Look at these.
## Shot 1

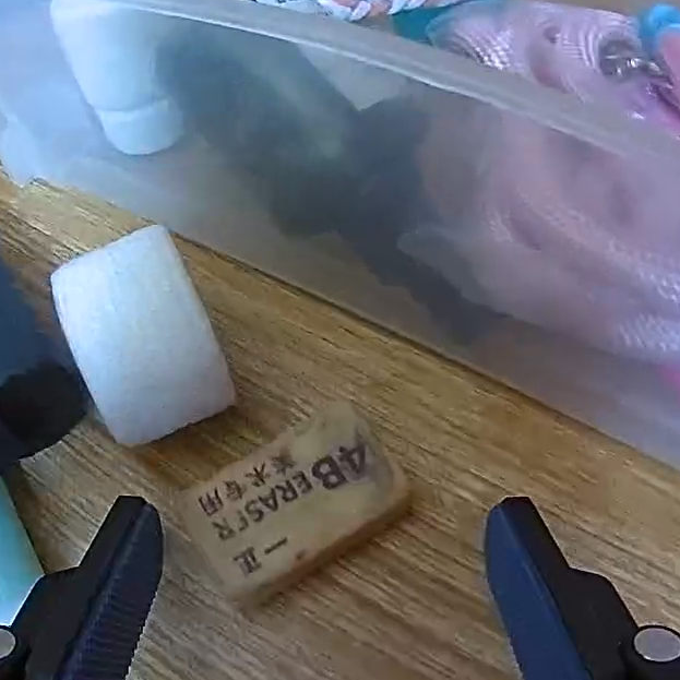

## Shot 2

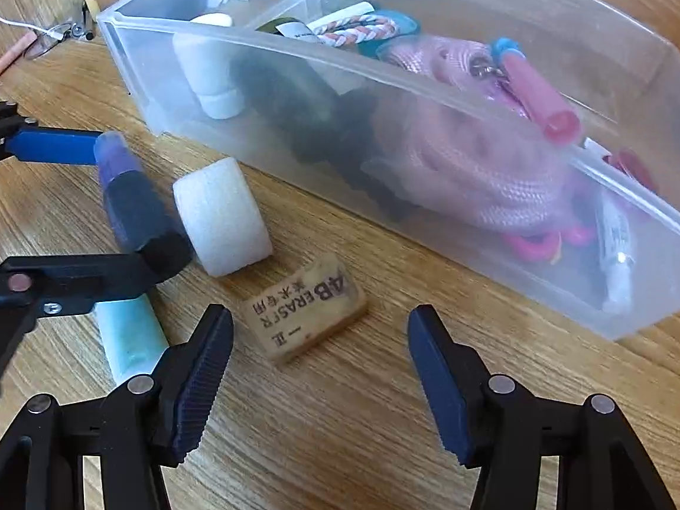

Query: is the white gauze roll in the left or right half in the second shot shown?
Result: left
